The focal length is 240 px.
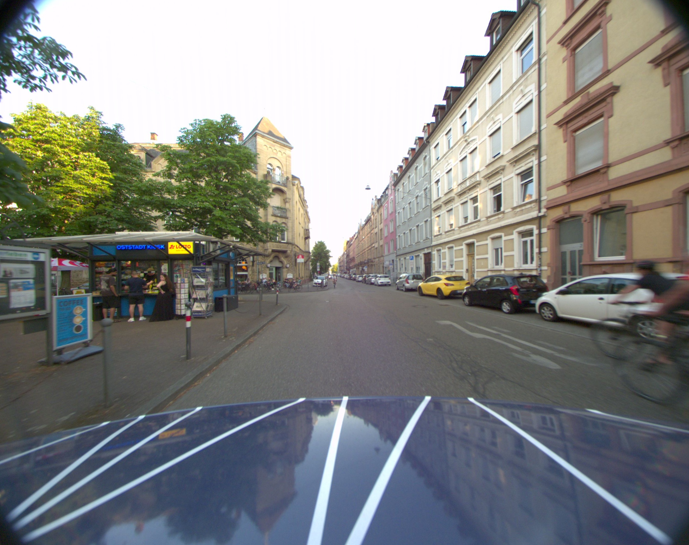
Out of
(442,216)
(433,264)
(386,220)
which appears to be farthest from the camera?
(386,220)

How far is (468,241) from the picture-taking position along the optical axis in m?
19.0

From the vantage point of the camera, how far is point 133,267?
8738 mm

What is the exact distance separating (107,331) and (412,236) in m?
29.7

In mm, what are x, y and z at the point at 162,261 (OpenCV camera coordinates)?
(-6306, -384, 8459)

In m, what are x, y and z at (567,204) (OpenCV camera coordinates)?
(10.01, -3.05, 10.92)

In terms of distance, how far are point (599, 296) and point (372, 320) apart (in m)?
6.09

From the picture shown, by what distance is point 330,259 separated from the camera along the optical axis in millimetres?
71323

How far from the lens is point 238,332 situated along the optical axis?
7.08 m

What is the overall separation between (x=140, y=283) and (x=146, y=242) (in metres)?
1.69

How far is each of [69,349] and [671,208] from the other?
16.1 metres

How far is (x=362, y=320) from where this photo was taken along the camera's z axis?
8587 millimetres

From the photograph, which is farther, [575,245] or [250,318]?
[575,245]

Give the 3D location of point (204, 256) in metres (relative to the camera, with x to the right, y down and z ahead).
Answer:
(-5.06, -0.58, 8.86)

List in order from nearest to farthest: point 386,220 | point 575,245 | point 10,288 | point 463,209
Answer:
point 10,288 < point 575,245 < point 463,209 < point 386,220

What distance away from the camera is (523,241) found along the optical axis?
13.8m

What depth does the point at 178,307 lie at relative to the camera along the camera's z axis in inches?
318

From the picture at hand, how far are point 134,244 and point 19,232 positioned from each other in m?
10.5

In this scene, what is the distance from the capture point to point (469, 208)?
61.3 ft

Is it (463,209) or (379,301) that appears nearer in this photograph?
(379,301)

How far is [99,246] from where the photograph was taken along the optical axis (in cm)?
728

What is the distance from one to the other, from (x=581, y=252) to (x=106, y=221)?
2254cm

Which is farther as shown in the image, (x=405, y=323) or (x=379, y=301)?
(x=379, y=301)
